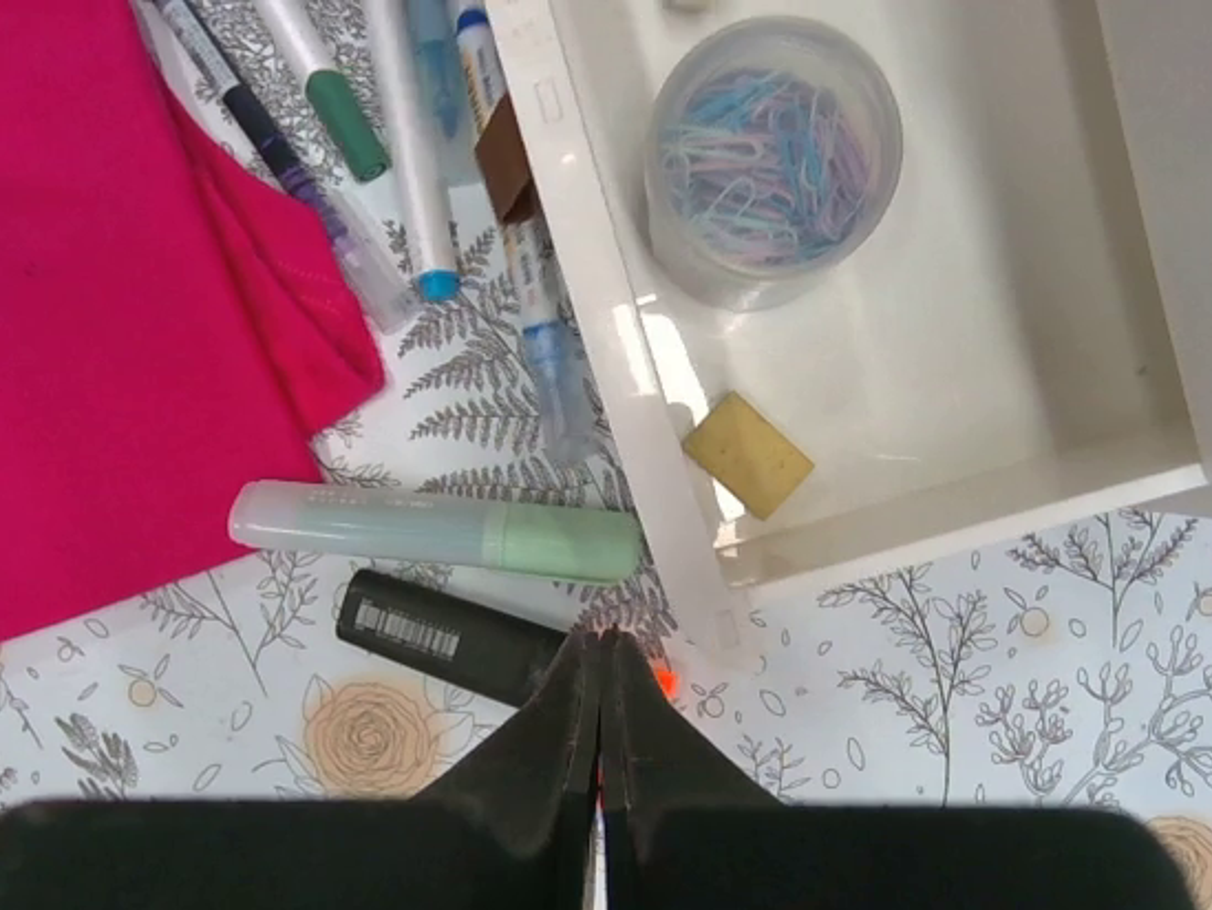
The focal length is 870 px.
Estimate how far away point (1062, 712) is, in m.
0.276
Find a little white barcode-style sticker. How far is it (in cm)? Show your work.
Pixel: (385, 623)
Endpoints: (359, 612), (456, 648)
Apparent span = sqrt((456 - 359)**2 + (648 - 612)**2) = 103 px
Physical span ~ 3.2 cm
Depth = focal length * physical span / apparent span = 870 * 3.2 / 103 = 27.0 cm
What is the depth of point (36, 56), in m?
0.244
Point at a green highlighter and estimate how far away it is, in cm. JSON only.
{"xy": [296, 38], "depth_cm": 25.2}
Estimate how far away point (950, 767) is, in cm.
27.9
